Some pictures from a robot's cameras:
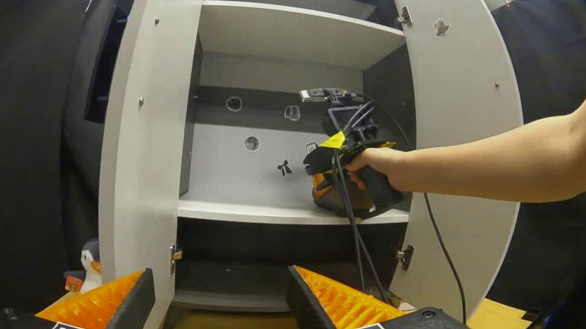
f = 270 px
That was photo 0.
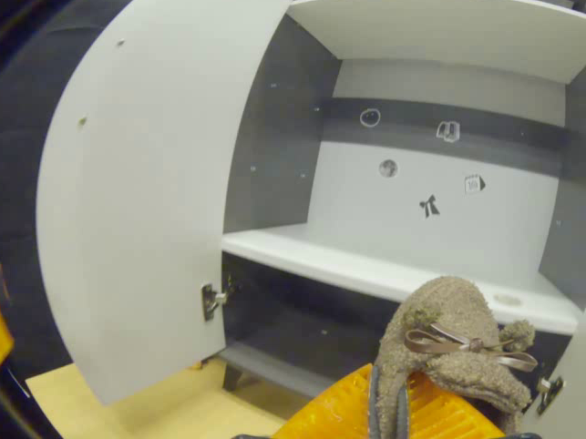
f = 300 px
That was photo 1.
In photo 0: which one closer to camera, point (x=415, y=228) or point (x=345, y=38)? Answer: point (x=415, y=228)
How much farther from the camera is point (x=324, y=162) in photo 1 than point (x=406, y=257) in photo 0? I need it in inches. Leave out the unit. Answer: 4.9
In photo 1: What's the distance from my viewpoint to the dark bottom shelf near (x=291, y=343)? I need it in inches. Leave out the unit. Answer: 18.1
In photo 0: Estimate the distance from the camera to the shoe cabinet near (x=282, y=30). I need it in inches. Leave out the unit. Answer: 22.1
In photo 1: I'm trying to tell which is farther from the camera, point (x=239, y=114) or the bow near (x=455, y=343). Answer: point (x=239, y=114)
